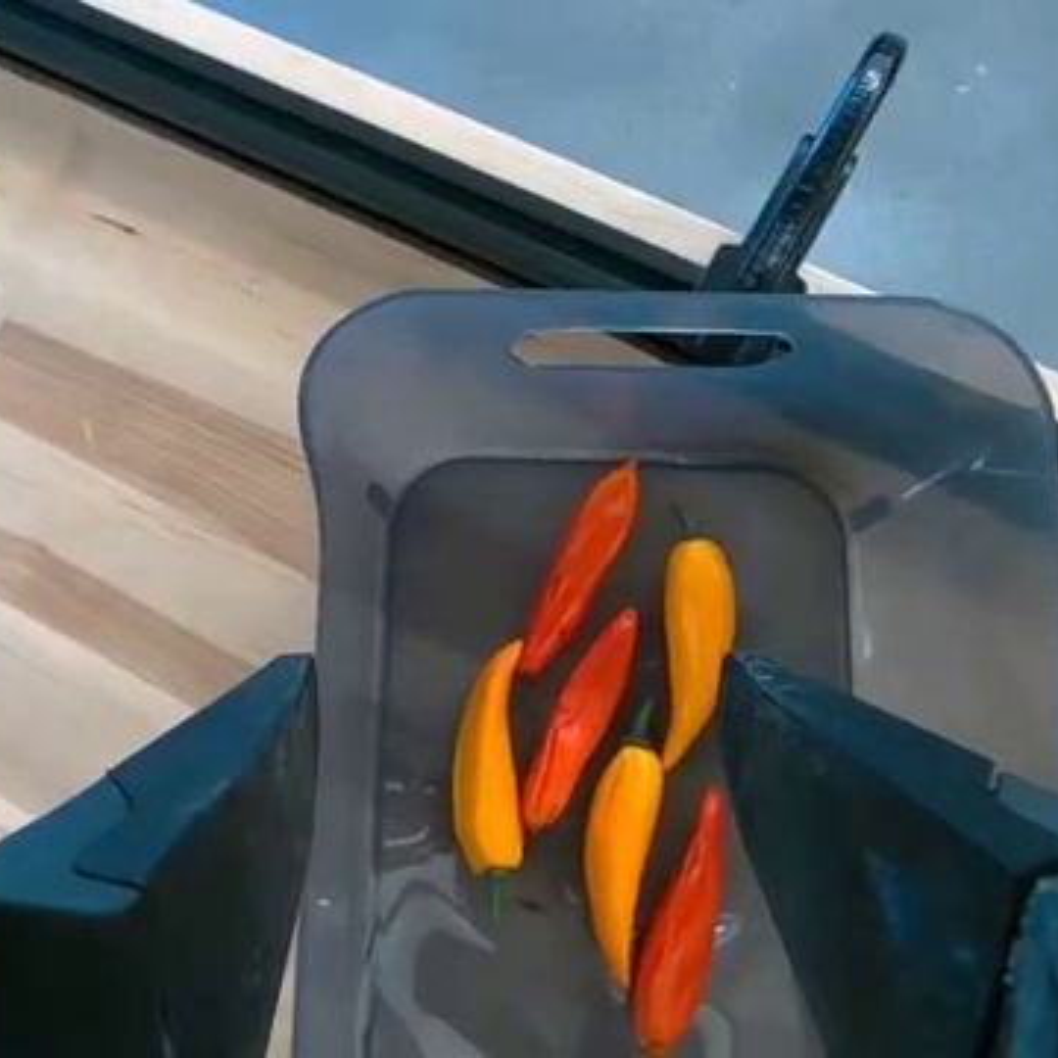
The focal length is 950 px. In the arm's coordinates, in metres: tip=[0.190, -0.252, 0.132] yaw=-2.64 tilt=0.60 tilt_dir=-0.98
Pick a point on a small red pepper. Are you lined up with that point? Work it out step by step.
Small red pepper: pixel (680, 941)
Going straight down, the gripper lands at: (524, 728)
Error right in the picture ≈ 0.035 m
Error up in the picture ≈ -0.049 m
Picture right, in the arm's axes = (cos(yaw), sin(yaw)) = (cos(-2.64), sin(-2.64)) = (-0.877, -0.481)
Picture up, in the arm's axes = (-sin(yaw), cos(yaw)) = (0.481, -0.877)
Move = error right × picture right + error up × picture up = 0.035 × (-0.877, -0.481) + (-0.049) × (0.481, -0.877) = (-0.054, 0.026) m
Goal = tip + move = (0.190, -0.252) + (-0.054, 0.026) = (0.136, -0.226) m
Length of the move = √((-0.054)² + 0.026²) = 0.060 m
Lined up (within 0.02 m)? 0.060 ≥ 0.02, so no
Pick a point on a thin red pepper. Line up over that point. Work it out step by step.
Thin red pepper: pixel (609, 512)
Going straight down, the gripper lands at: (524, 728)
Error right in the picture ≈ 0.022 m
Error up in the picture ≈ 0.053 m
Picture right, in the arm's axes = (cos(yaw), sin(yaw)) = (cos(-2.64), sin(-2.64)) = (-0.877, -0.481)
Picture up, in the arm's axes = (-sin(yaw), cos(yaw)) = (0.481, -0.877)
Move = error right × picture right + error up × picture up = 0.022 × (-0.877, -0.481) + 0.053 × (0.481, -0.877) = (0.006, -0.057) m
Goal = tip + move = (0.190, -0.252) + (0.006, -0.057) = (0.196, -0.309) m
Length of the move = √(0.006² + (-0.057)²) = 0.057 m
Lined up before the move (within 0.02 m)? 0.057 ≥ 0.02, so no
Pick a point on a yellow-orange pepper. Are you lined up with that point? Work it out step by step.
Yellow-orange pepper: pixel (700, 586)
Going straight down, the gripper lands at: (524, 728)
Error right in the picture ≈ 0.044 m
Error up in the picture ≈ 0.034 m
Picture right, in the arm's axes = (cos(yaw), sin(yaw)) = (cos(-2.64), sin(-2.64)) = (-0.877, -0.481)
Picture up, in the arm's axes = (-sin(yaw), cos(yaw)) = (0.481, -0.877)
Move = error right × picture right + error up × picture up = 0.044 × (-0.877, -0.481) + 0.034 × (0.481, -0.877) = (-0.022, -0.051) m
Goal = tip + move = (0.190, -0.252) + (-0.022, -0.051) = (0.168, -0.303) m
Length of the move = √((-0.022)² + (-0.051)²) = 0.056 m
Lined up (within 0.02 m)? 0.056 ≥ 0.02, so no
